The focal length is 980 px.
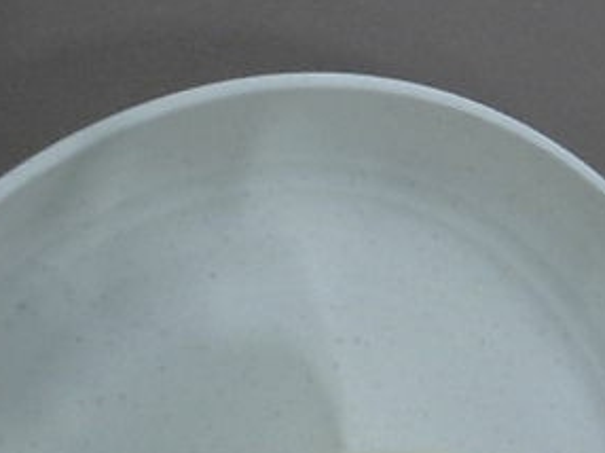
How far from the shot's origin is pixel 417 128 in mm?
197

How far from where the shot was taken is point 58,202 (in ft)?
0.565

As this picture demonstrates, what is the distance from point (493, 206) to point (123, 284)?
80mm

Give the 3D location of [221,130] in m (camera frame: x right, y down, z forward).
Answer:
(-0.015, -0.018, 0.183)

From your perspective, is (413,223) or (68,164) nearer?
(68,164)

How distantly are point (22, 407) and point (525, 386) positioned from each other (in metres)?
0.107

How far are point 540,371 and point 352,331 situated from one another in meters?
0.047

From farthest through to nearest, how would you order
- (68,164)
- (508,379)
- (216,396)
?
1. (508,379)
2. (216,396)
3. (68,164)

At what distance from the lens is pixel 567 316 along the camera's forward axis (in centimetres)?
22.0

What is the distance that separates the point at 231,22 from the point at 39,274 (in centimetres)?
6.3

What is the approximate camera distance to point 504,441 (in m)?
0.218

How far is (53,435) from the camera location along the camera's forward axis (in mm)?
184

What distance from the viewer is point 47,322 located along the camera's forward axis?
18.0cm

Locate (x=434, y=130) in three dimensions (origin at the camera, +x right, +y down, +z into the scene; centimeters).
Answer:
(2.7, -1.9, 19.8)

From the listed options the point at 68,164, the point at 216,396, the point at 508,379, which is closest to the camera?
the point at 68,164

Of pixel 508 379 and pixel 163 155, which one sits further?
pixel 508 379

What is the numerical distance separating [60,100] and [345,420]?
8.5 cm

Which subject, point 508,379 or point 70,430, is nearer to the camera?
point 70,430

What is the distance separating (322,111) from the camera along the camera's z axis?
18.9cm

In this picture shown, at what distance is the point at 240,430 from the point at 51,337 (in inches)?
1.62

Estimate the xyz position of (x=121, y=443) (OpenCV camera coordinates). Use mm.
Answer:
(-33, 40, 188)

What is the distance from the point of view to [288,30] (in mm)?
203

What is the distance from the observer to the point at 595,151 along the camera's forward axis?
232mm
